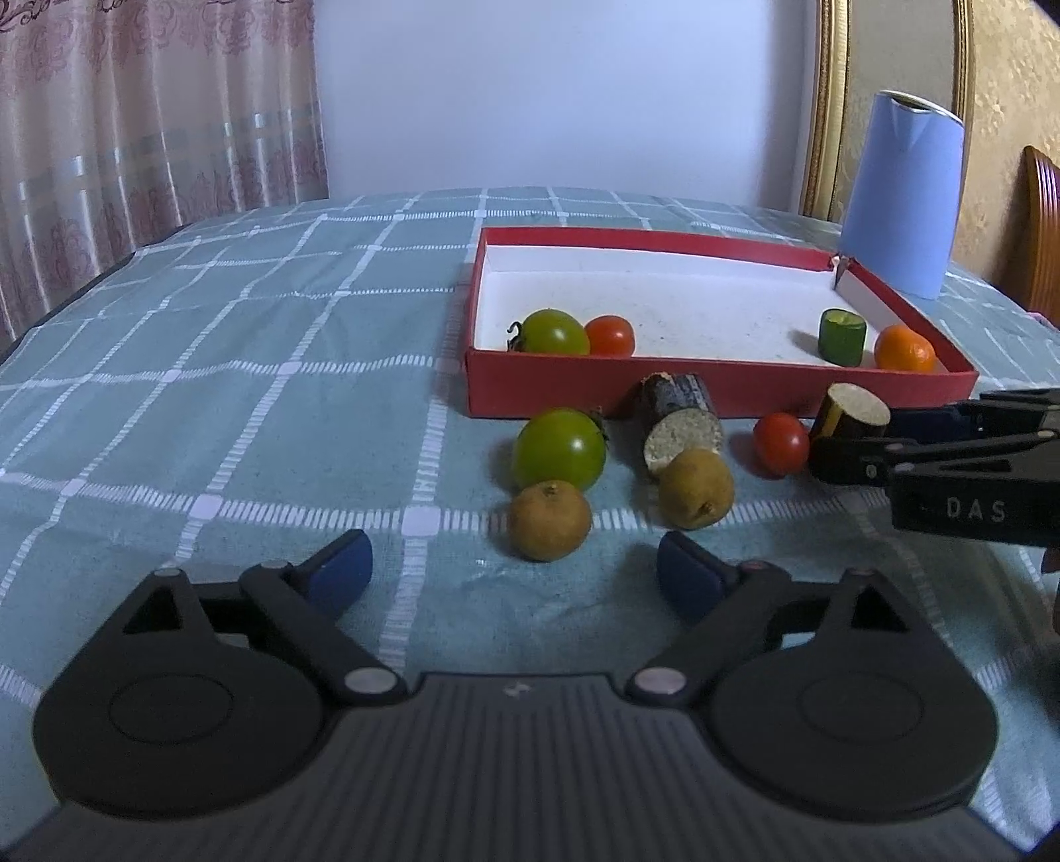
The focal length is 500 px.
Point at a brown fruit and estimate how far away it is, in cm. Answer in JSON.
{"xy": [548, 521], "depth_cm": 14.7}
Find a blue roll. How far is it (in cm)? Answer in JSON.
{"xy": [905, 191], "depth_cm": 36.7}
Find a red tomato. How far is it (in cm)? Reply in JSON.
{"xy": [782, 443], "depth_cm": 18.1}
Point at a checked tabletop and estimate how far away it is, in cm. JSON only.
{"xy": [232, 397], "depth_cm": 23.1}
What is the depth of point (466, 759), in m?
0.046
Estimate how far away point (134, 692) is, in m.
0.045
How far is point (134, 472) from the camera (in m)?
0.180
